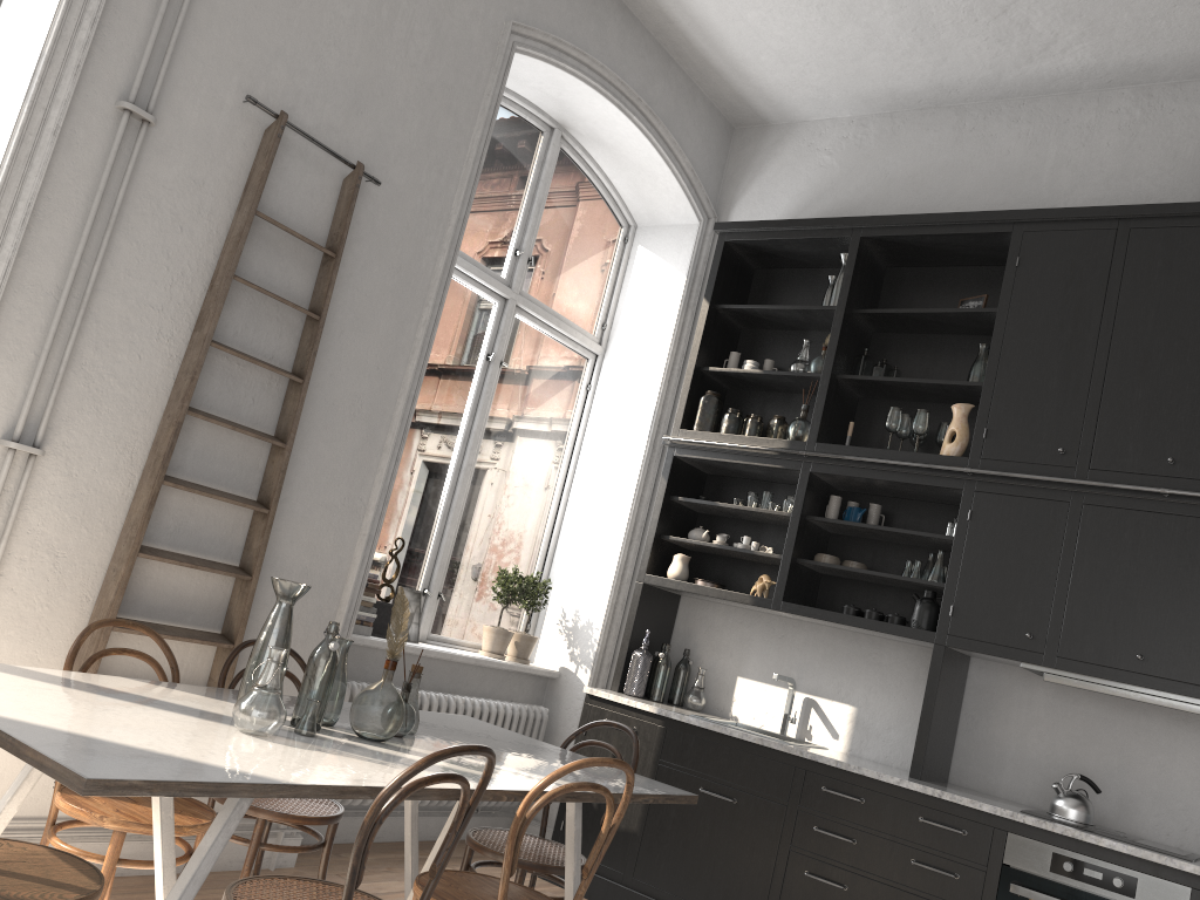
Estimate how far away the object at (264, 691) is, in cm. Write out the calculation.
Edge pixels: (268, 646), (263, 735)
Physical size ~ 22.7 cm
Apparent size = sqrt((268 - 263)**2 + (735 - 646)**2) = 89 px
Focal length ~ 1040 px
Distance from the camera = focal length * physical size / apparent size = 1040 * 22.7 / 89 = 265.3 cm
